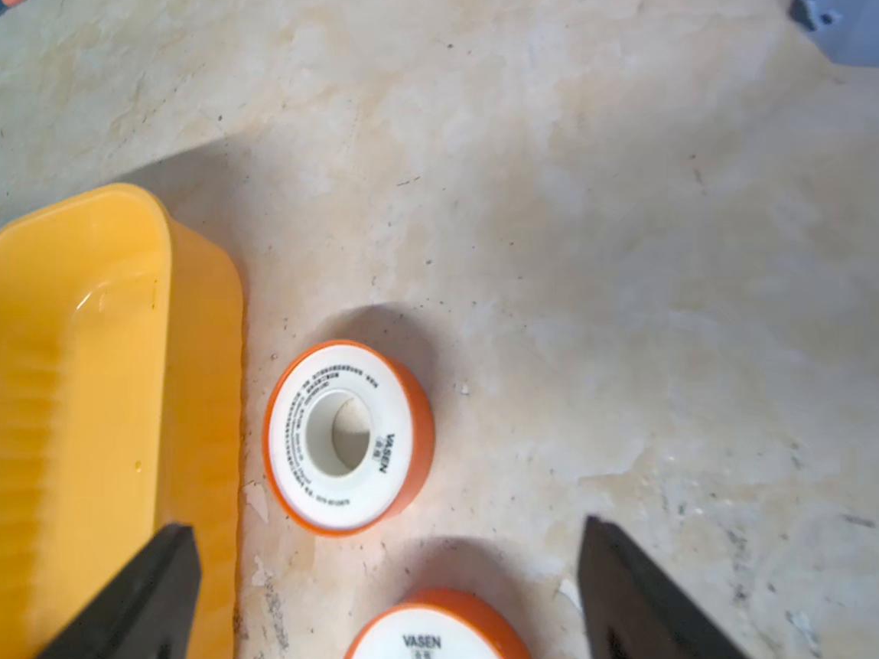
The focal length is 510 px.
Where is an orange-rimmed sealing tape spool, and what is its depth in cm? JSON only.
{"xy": [346, 421], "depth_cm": 23.6}
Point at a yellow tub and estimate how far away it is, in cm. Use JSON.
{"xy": [86, 402], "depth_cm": 30.5}
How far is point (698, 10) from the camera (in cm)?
21.5
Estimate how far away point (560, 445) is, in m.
0.197
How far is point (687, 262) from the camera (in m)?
0.193
